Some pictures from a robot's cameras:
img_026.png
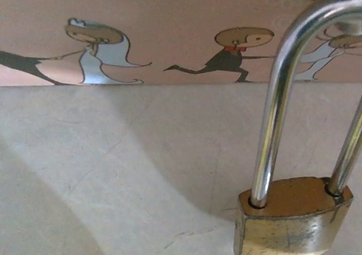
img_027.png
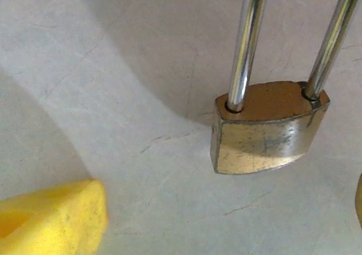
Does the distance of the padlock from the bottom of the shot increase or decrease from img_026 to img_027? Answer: increase
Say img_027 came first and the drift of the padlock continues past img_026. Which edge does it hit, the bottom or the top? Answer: the bottom
